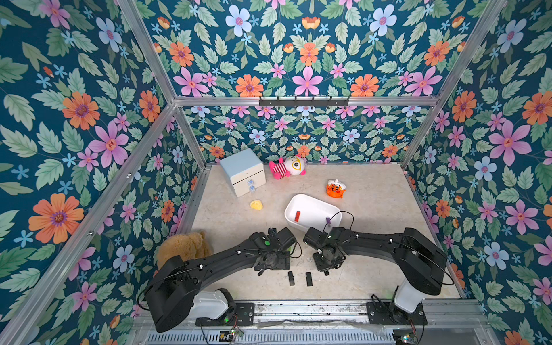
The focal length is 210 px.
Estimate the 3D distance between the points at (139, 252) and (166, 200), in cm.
24.2
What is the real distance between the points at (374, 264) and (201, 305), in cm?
66.4
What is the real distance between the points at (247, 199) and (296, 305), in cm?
53.6
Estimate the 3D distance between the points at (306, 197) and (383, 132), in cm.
53.8
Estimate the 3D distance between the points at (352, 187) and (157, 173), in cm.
92.1
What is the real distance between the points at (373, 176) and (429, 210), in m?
0.32
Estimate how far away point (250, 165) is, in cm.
101.6
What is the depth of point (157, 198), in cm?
89.0
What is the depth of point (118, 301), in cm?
69.3
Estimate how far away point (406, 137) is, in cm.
113.2
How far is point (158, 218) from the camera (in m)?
0.89
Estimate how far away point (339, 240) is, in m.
0.62
